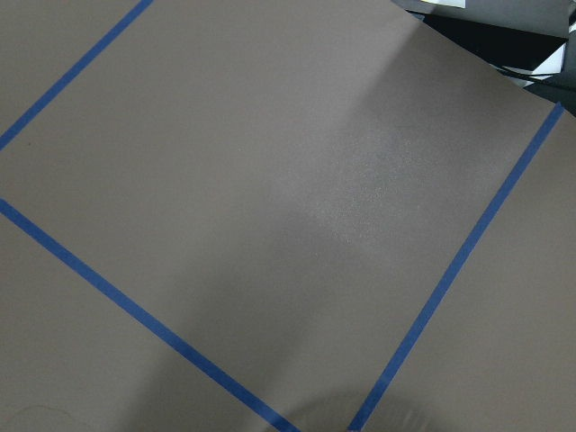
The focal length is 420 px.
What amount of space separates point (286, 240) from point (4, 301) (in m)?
0.243

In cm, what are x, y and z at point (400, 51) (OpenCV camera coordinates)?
(11.6, -16.8, 42.8)

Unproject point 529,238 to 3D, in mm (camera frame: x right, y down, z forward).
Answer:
(227, 23, 390)

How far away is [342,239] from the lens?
0.379 metres

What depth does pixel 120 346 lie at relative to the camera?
1.134ft

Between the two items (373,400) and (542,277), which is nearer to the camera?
(373,400)

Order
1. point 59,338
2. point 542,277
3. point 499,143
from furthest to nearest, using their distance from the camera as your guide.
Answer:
point 499,143 → point 542,277 → point 59,338

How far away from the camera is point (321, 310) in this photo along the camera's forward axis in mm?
363

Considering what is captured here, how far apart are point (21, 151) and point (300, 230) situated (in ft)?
0.869

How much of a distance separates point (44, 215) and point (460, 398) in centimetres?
39.4

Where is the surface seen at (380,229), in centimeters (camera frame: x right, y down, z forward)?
(8.5, 1.4, 38.3)

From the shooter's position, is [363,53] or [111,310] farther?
[363,53]

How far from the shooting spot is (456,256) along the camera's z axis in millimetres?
382

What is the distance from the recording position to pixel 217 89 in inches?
15.95

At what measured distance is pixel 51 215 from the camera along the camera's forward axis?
0.367 meters

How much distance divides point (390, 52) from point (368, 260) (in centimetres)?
21.7

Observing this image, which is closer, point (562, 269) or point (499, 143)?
point (562, 269)

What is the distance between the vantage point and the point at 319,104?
40.8 cm

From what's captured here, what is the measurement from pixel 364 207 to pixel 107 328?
248mm

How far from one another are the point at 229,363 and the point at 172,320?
0.060 meters

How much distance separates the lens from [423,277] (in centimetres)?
37.6

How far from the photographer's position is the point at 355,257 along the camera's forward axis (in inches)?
14.79

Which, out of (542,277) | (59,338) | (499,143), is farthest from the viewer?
(499,143)
